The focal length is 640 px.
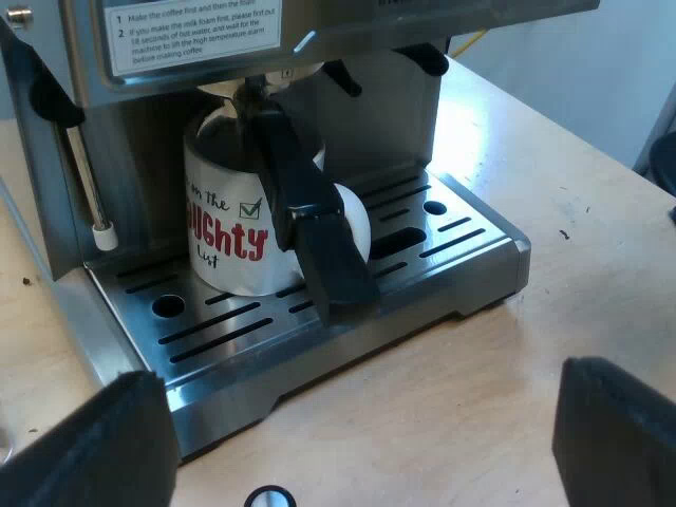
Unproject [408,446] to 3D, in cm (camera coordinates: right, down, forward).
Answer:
(3.9, 11.1, 40.4)

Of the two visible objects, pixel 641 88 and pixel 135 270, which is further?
pixel 641 88

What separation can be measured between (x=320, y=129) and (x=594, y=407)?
378 millimetres

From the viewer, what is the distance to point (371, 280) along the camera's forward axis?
230mm

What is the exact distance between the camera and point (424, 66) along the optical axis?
1.324 feet

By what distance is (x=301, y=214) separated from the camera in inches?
9.73

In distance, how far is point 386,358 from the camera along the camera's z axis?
455mm

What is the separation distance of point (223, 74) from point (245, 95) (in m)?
0.051

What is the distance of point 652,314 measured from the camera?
0.525m

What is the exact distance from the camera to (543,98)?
57.08 inches

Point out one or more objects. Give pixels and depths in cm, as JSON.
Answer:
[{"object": "table", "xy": [498, 349], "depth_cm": 47.6}, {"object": "espresso machine", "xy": [63, 116], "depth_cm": 32.6}, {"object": "mug", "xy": [227, 238], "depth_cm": 37.0}, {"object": "locked-in holder", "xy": [306, 201], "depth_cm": 25.1}]

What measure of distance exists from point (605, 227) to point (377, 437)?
0.336 m

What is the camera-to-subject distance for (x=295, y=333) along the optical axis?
388 millimetres

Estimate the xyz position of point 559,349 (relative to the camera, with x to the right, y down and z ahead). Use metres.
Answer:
(0.160, 0.060, 0.484)

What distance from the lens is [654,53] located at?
1.229 meters

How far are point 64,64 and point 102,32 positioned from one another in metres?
0.020

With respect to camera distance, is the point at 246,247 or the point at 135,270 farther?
the point at 135,270

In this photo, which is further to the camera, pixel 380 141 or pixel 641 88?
pixel 641 88
